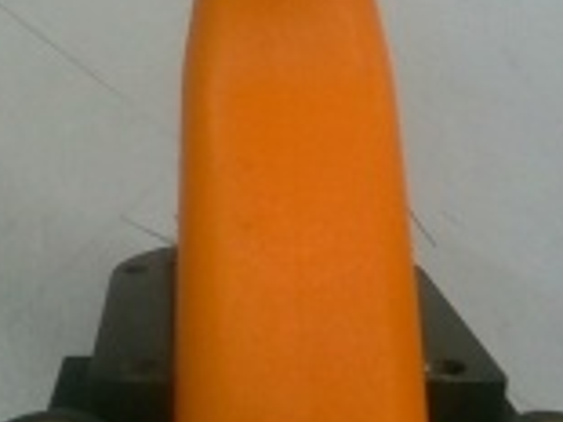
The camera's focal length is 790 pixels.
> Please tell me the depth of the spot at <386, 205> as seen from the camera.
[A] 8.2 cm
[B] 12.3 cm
[A] 8.2 cm
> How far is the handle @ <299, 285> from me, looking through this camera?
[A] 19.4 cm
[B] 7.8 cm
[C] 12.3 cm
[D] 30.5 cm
[B] 7.8 cm
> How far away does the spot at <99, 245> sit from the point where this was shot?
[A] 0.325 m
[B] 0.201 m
[B] 0.201 m
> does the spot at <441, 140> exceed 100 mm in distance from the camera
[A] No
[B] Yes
[B] Yes
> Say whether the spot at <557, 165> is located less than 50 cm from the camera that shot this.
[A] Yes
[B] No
[A] Yes
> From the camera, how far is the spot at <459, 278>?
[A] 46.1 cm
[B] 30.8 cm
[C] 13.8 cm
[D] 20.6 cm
[D] 20.6 cm
